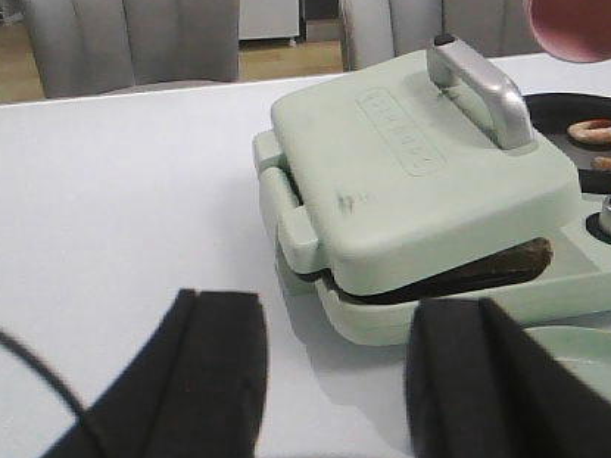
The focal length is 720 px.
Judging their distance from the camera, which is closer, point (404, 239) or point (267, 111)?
point (404, 239)

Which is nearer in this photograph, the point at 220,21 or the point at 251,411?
the point at 251,411

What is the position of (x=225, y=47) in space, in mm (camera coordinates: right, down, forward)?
(-191, -434, 1714)

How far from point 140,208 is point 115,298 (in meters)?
0.134

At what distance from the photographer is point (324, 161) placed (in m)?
0.513

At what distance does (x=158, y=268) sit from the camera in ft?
1.930

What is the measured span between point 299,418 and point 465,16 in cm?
116.8

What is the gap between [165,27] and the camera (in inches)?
67.66

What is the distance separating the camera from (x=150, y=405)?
8.3 cm

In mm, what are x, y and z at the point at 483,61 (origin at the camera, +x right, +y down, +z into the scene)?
(126, -118, 497)

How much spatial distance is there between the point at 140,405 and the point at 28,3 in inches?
62.70

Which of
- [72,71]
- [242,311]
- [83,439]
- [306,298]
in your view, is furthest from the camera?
[72,71]

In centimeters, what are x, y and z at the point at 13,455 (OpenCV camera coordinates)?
(-16.5, 12.8, 43.5)

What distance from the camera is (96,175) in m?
0.726

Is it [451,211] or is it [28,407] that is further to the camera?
[28,407]

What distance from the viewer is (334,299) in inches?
17.75

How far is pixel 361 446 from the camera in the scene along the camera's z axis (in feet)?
1.408

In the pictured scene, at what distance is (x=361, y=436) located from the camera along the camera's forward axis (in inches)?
17.14

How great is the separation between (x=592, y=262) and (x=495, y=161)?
9.6 centimetres

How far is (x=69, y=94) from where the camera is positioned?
5.341ft

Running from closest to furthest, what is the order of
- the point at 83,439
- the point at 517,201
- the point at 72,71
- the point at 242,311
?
the point at 83,439
the point at 242,311
the point at 517,201
the point at 72,71

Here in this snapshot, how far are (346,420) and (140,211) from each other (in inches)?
12.20

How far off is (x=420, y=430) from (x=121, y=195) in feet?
2.049
